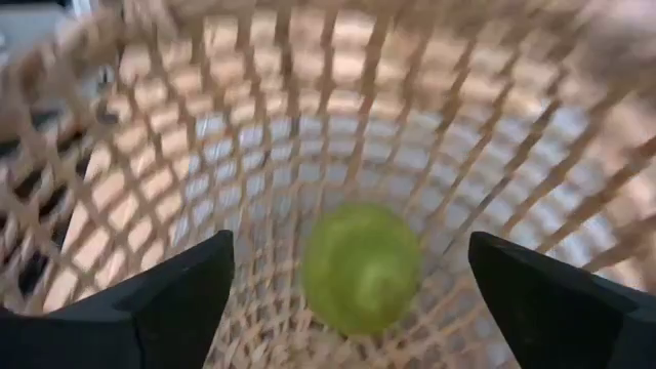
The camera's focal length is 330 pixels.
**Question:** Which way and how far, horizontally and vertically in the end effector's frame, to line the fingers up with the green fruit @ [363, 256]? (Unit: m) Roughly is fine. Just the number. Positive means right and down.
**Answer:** (0.01, 0.05)

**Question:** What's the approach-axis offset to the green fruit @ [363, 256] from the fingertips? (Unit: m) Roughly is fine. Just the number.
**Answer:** 0.08

